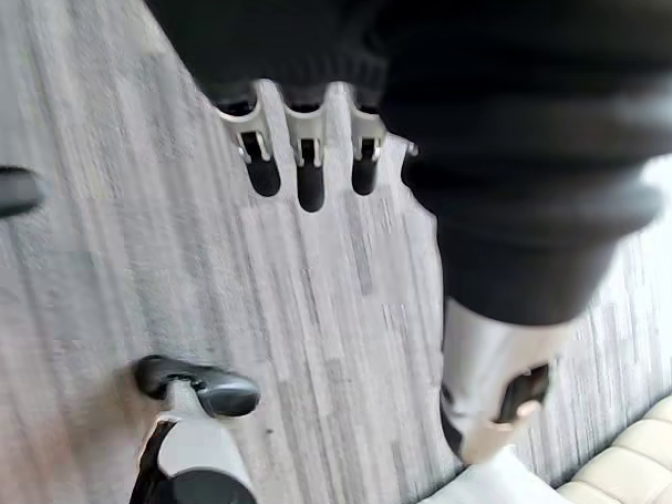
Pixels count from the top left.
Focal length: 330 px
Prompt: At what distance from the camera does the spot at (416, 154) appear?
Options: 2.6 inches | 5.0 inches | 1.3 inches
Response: 2.6 inches

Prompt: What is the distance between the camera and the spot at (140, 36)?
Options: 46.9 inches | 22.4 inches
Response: 22.4 inches

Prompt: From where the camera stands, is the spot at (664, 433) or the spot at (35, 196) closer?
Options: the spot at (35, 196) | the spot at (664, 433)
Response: the spot at (35, 196)

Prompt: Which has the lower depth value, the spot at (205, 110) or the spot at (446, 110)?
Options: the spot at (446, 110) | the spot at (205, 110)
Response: the spot at (446, 110)

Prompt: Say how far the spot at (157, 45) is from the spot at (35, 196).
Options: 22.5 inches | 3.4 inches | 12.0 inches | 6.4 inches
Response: 12.0 inches

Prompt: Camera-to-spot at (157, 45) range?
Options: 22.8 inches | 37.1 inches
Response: 22.8 inches

